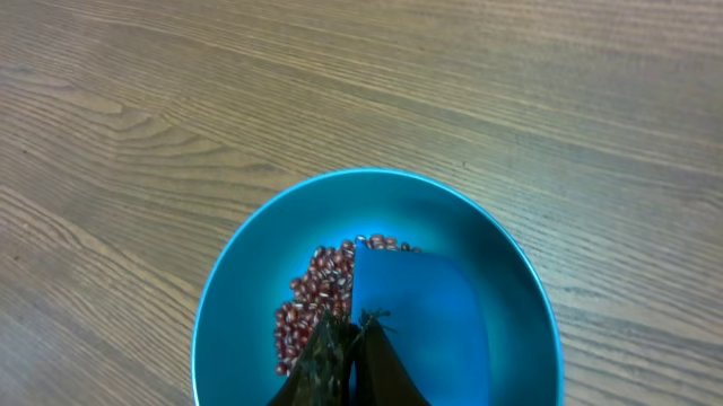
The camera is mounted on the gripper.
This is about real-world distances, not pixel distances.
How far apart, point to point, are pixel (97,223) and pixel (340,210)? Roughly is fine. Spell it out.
twenty-six centimetres

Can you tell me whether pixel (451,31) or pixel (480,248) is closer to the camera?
pixel (480,248)

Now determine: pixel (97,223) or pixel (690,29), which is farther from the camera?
pixel (97,223)

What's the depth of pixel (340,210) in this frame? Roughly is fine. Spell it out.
twenty-one centimetres

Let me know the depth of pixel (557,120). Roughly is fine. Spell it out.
twenty-seven centimetres

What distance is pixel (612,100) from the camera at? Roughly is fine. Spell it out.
twenty-six centimetres

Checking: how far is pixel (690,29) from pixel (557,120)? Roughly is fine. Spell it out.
eleven centimetres

